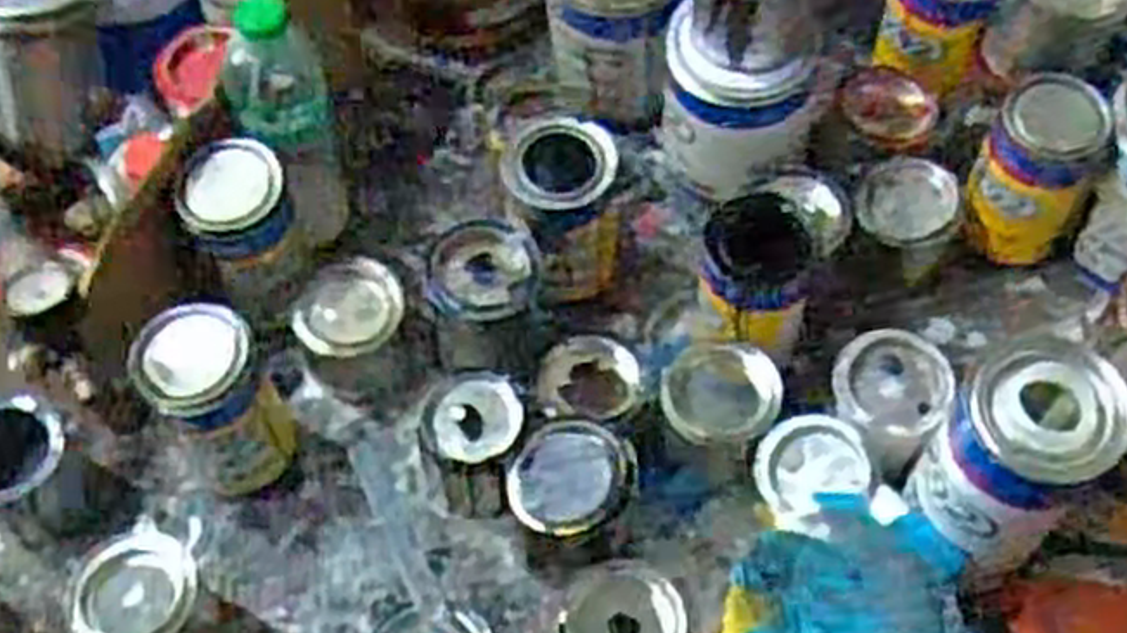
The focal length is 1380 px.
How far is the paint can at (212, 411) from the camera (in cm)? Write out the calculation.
Edge pixels: (169, 308), (261, 491)
Real span ≈ 12.7 cm
Span in the image = √((261 - 169)² + (491 - 308)²) = 205 px
Distance = focal length · real span / span in the image = 1380 · 12.7 / 205 = 85.5 cm
